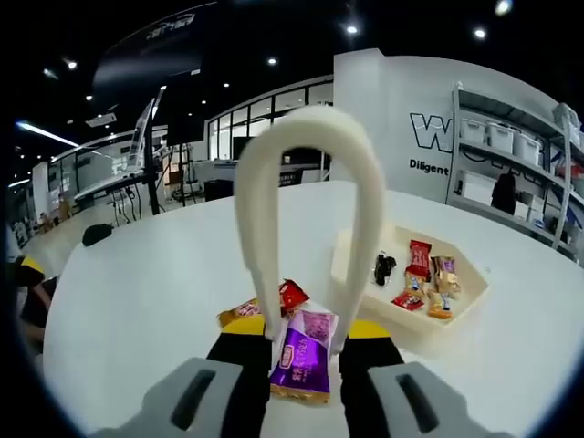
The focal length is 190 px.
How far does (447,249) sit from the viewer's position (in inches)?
9.23

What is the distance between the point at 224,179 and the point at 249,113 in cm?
279.2

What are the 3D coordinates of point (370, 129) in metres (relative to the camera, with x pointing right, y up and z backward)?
(0.890, 1.302, -2.115)

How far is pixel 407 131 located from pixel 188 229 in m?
2.489

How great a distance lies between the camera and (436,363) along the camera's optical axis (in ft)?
0.332

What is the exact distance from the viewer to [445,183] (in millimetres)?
1772

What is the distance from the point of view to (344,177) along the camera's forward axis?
2481mm

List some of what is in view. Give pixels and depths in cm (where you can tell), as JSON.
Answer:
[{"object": "purple snack packet", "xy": [302, 358]}, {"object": "shallow cream container", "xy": [456, 316]}, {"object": "white worktop", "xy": [163, 302], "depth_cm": 15.8}]

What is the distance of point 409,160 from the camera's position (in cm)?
199.7

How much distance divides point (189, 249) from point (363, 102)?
2614mm

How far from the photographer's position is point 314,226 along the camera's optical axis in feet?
1.237

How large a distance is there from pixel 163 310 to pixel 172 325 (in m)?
0.025

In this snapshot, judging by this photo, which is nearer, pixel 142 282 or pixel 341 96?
pixel 142 282

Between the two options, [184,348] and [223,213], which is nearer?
[184,348]

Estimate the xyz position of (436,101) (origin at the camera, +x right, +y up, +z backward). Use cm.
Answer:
(163.0, 155.5, -149.3)

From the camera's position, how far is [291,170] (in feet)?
7.164

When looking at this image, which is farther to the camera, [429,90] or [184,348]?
[429,90]

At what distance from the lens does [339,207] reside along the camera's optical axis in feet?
1.696
